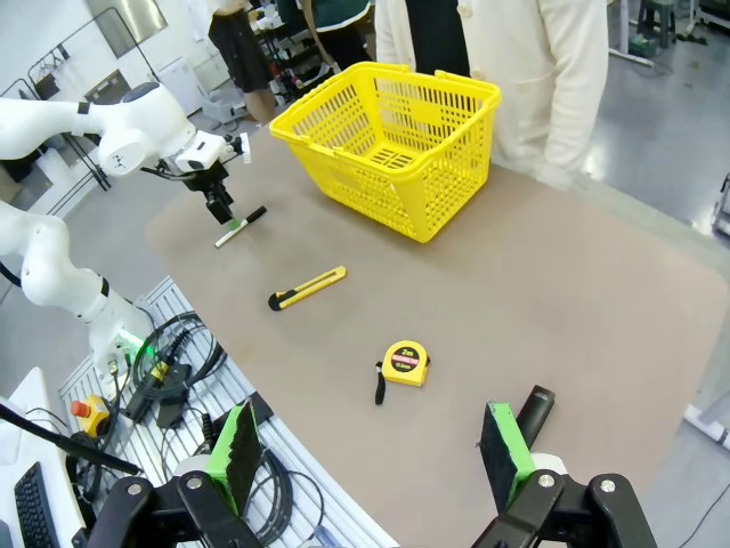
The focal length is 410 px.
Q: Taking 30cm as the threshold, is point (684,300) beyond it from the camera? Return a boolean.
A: true
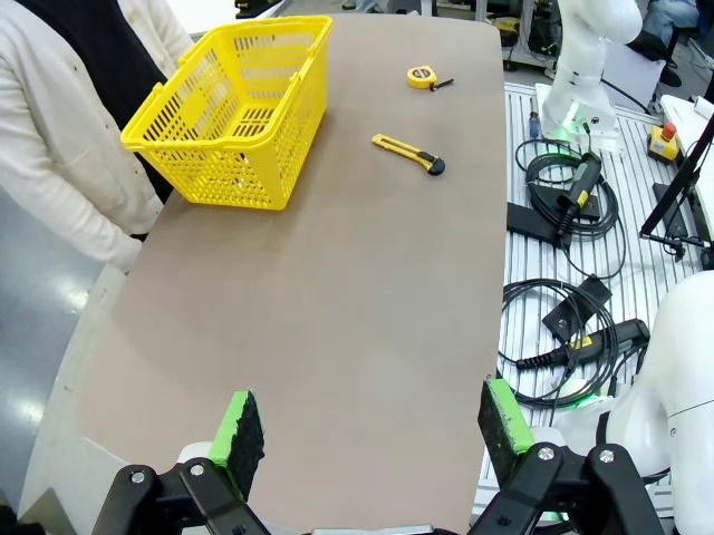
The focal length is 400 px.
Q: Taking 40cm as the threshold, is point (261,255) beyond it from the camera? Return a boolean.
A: true
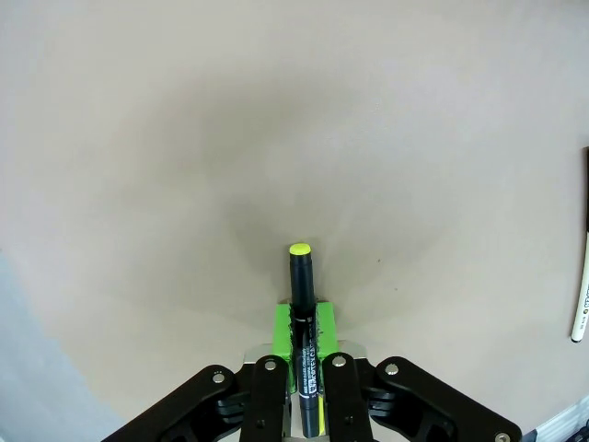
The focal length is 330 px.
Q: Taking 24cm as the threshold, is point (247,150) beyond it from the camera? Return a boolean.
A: false
